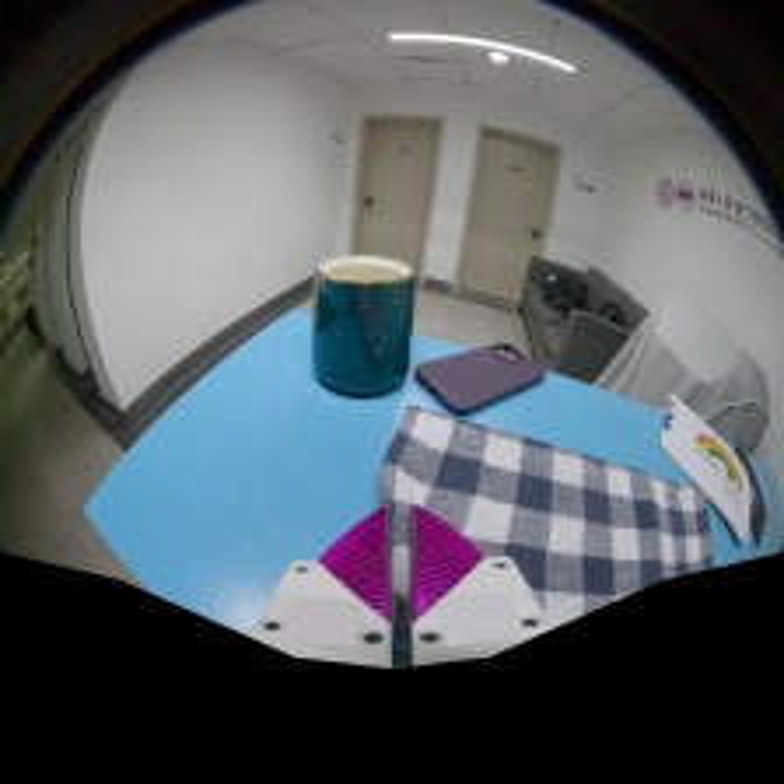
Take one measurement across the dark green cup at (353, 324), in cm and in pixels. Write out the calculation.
Real span ~ 9.1 cm
Edge pixels: (312, 322), (409, 328)
Span in the image = sqrt((409 - 312)**2 + (328 - 322)**2) = 97 px
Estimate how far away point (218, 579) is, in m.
0.140
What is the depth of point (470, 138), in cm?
237.5
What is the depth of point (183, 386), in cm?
158.3
